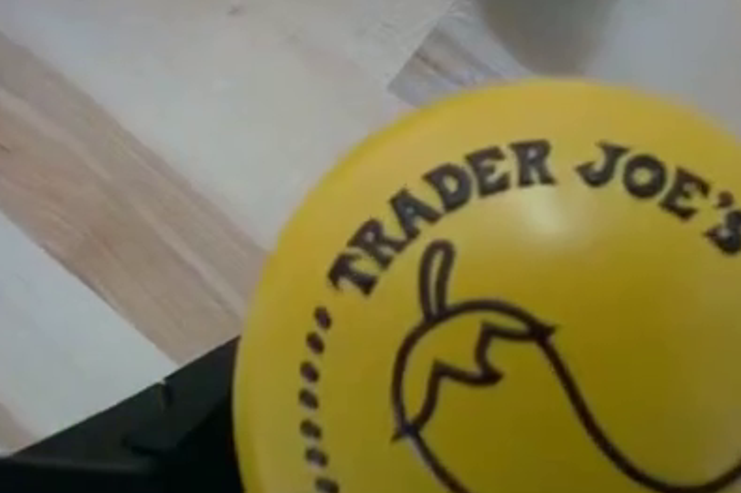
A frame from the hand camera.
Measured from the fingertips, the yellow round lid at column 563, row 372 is 0.059 m away.
